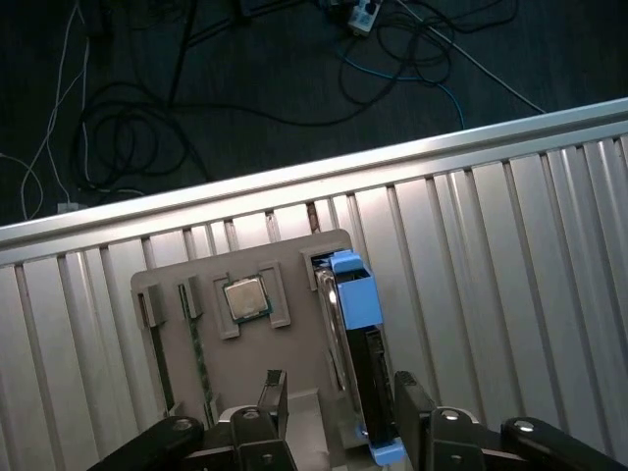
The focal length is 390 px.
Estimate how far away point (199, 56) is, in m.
1.197
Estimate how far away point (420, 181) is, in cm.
37.8
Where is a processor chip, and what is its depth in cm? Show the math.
Position in the image: (247, 299)
Endpoints: (241, 279), (252, 317)
Apparent size = √((252 − 241)² + (317 − 279)²) = 40 px
Physical size ≈ 3.5 cm
Depth = focal length × physical size ÷ apparent size = 390 × 3.5 ÷ 40 = 34.1 cm
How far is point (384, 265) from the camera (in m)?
0.374
